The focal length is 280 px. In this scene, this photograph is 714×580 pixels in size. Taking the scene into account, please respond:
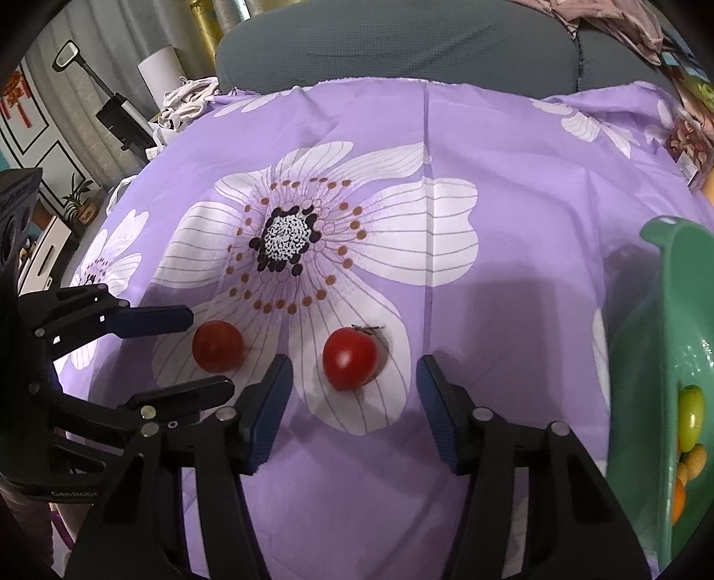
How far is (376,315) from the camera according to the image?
14.4 centimetres

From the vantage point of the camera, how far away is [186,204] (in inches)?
9.41

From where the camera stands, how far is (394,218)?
0.15m

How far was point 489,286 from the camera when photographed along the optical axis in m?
0.13

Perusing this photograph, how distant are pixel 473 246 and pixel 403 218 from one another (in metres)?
0.04

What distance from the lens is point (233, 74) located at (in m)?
0.42

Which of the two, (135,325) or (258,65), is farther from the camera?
(258,65)

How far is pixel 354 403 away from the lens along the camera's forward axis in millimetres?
128

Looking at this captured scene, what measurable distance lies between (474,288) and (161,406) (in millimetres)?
156

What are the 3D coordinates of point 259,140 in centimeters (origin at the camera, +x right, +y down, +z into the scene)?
(-11.8, -18.2, 27.9)

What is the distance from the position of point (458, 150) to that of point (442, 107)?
0.11 meters

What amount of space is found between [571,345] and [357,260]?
0.12 metres

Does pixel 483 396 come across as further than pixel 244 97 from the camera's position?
No

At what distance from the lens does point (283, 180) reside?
0.18 metres

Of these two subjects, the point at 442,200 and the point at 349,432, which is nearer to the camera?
the point at 349,432

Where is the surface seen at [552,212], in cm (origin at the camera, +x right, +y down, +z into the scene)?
(12.1, -5.0, 13.5)

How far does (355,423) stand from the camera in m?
0.12
